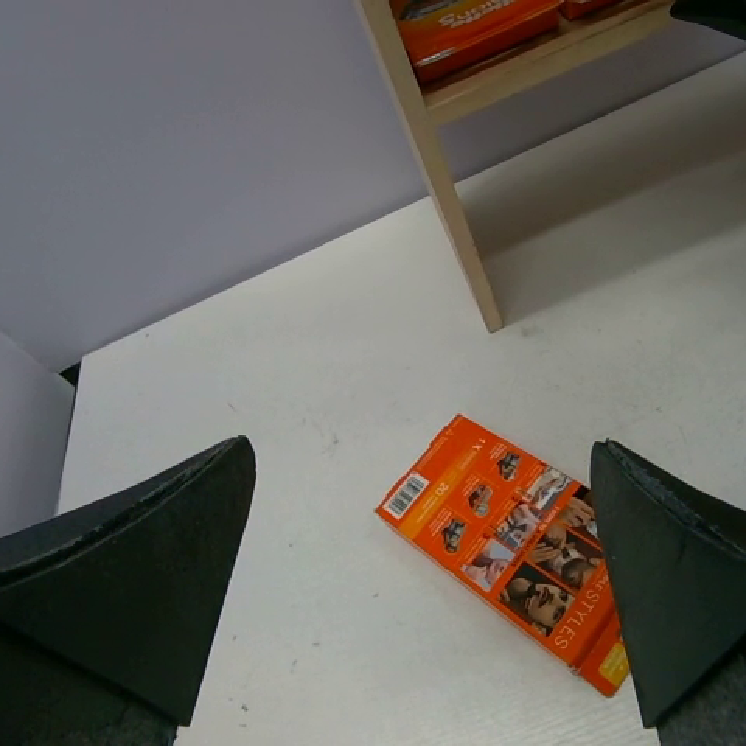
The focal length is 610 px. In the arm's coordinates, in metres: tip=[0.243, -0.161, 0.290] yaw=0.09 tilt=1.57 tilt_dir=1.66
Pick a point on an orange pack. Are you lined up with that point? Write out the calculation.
Orange pack: at (498, 516)
Going straight down, the gripper lands at: (575, 700)
Error right in the picture: about -0.034 m
Error up in the picture: about 0.110 m
Picture right, in the arm's axes = (cos(yaw), sin(yaw)) = (cos(0.09), sin(0.09)) = (0.996, 0.090)
Picture up, in the arm's axes = (-sin(yaw), cos(yaw)) = (-0.090, 0.996)
Move = error right * picture right + error up * picture up = -0.034 * (0.996, 0.090) + 0.110 * (-0.090, 0.996) = (-0.044, 0.107) m
Goal = tip + move = (0.243, -0.161) + (-0.044, 0.107) = (0.199, -0.054) m
Length of the move = sqrt((-0.044)^2 + 0.107^2) = 0.116 m
Lined up (within 0.02 m)? 0.116 >= 0.02, so no
